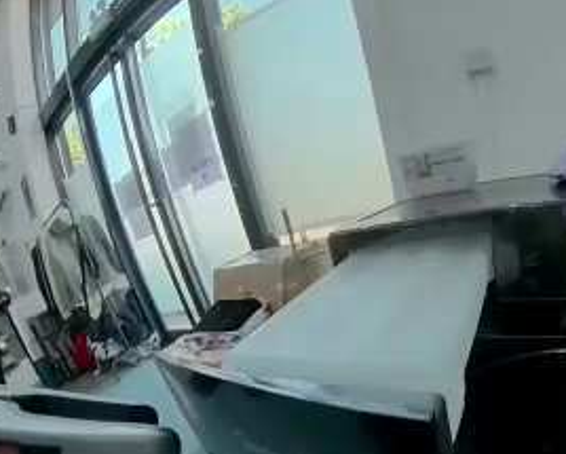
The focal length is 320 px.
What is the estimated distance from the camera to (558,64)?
2.397 feet

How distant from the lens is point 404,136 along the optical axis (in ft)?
3.50

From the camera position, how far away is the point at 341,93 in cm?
145.7

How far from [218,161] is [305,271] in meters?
1.02

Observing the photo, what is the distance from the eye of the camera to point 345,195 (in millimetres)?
1533

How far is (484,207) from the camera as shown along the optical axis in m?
0.27

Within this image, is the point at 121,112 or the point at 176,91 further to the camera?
the point at 121,112

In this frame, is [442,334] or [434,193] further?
[434,193]

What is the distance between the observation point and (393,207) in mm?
512

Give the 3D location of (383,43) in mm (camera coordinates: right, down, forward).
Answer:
(301, -651, 1053)

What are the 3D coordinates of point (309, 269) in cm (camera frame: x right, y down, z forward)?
(10.3, 16.7, 129.5)

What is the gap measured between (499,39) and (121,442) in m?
1.23

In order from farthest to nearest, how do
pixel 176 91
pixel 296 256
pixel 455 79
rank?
pixel 176 91
pixel 296 256
pixel 455 79

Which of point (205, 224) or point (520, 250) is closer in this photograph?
point (520, 250)

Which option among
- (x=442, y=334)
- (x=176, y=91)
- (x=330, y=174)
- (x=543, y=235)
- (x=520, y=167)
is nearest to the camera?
(x=442, y=334)

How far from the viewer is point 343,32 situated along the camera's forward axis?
1.41 m

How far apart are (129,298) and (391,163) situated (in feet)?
8.81

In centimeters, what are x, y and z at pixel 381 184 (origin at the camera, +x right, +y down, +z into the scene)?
(42.4, -20.0, 140.2)

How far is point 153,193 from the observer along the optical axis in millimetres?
2436

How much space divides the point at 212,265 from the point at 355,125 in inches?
54.57

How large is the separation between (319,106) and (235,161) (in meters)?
0.58

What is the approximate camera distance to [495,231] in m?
0.25

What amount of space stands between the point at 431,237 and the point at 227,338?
3.295 ft
